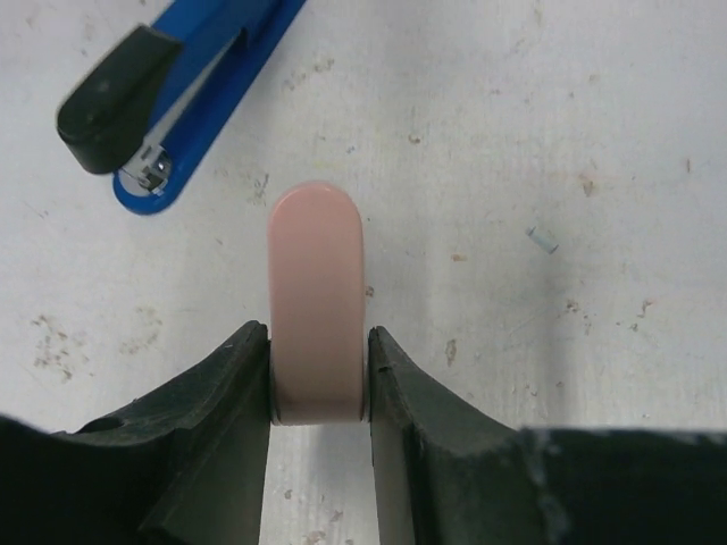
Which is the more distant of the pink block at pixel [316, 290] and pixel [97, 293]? Pixel [97, 293]
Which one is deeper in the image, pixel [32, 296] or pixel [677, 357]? Pixel [32, 296]
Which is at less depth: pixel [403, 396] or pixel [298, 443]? Pixel [403, 396]
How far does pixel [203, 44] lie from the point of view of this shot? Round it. 0.22 m
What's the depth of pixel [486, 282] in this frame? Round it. 0.22 m
